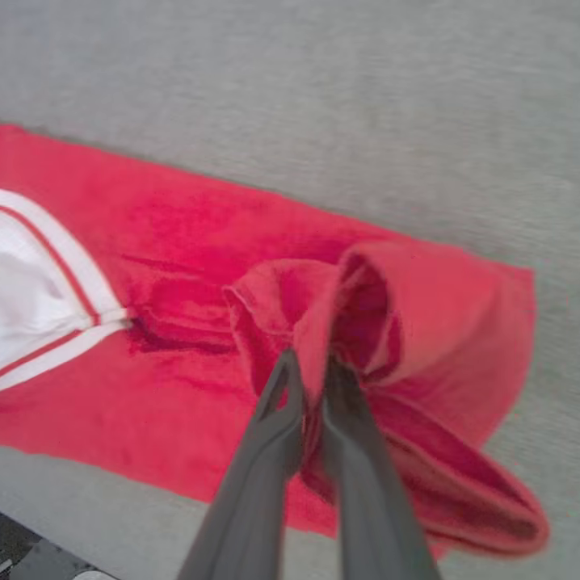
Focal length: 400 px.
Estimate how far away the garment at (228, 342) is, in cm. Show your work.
Physical size ≈ 15.3 cm
Opposite edges: (185, 496), (271, 193)
Size in pixels = √((271 - 185)² + (496 - 193)²) = 315 px
Depth = focal length × physical size / size in pixels = 400 × 15.3 / 315 = 19.4 cm
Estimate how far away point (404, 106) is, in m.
0.18
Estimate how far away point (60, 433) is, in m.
0.21
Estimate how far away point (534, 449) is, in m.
0.17
